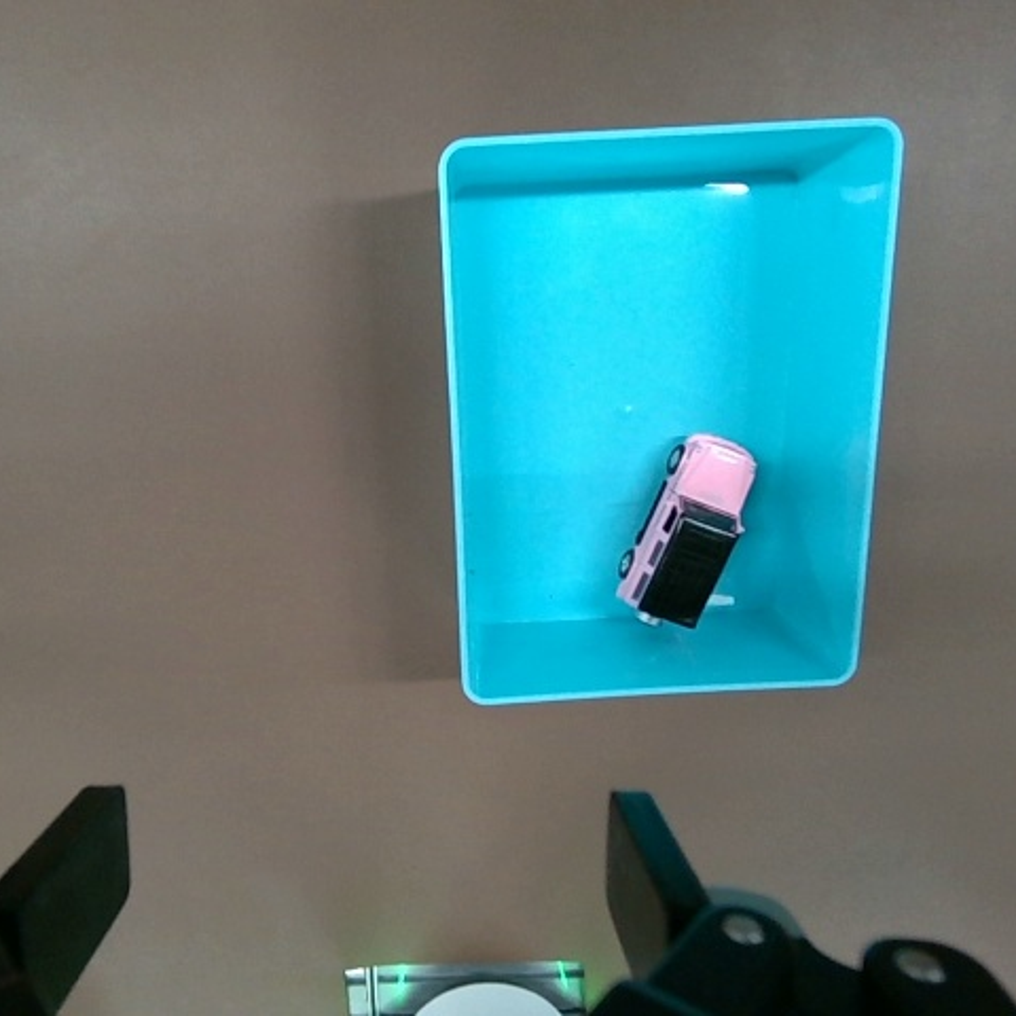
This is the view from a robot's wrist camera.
The pink jeep toy is roughly 5.5 centimetres across.
The turquoise bin is approximately 25.1 centimetres in width.
At its longest, the pink jeep toy measures roughly 12.4 centimetres.
From where the picture was taken, the pink jeep toy is about 50.6 centimetres away.
